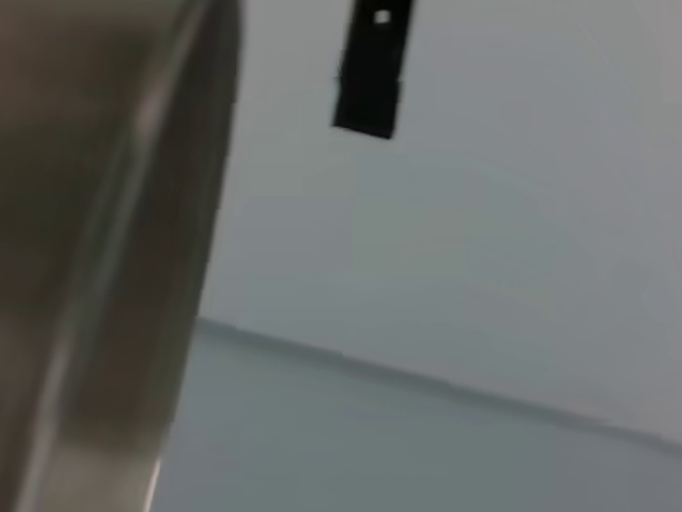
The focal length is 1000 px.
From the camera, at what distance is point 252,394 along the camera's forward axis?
816 mm

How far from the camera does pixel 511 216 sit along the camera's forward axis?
82.1 cm

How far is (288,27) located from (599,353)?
38.1cm

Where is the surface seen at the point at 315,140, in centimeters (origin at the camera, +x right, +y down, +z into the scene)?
(-2.0, -9.2, 80.4)

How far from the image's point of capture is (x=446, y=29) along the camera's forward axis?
0.76 meters

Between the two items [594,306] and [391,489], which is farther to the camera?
[594,306]

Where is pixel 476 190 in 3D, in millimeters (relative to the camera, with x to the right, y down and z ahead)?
(110, -53, 815)

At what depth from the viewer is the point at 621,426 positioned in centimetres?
88.9

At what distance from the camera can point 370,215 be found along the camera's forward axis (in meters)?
0.83

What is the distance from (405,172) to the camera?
0.81 meters

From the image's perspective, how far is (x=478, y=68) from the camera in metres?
0.77

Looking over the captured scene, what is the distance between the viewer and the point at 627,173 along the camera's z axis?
2.627 feet

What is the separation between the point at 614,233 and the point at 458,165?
0.14m

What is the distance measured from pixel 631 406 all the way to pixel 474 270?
193mm

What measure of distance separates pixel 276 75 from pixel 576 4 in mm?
230

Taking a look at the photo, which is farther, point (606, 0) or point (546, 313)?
point (546, 313)

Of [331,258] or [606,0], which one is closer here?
[606,0]

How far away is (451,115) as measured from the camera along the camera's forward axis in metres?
0.79

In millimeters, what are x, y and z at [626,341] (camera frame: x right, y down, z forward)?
(245, 74, 862)

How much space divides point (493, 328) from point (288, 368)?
0.590 ft

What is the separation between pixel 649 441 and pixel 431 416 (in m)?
0.20
